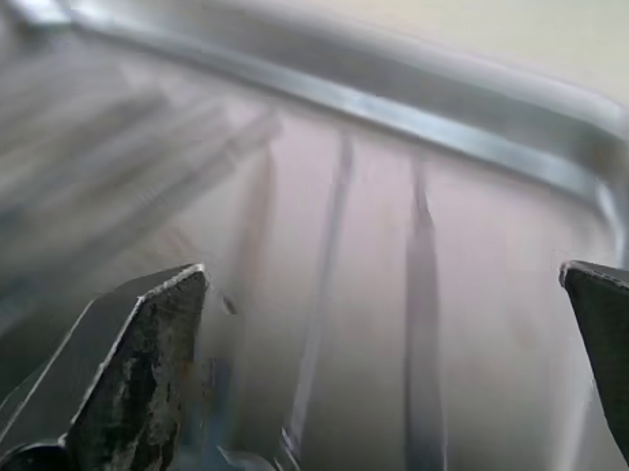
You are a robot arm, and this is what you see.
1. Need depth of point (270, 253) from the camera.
16.2 cm
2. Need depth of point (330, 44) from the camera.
19.3 cm
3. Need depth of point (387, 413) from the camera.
12.8 cm
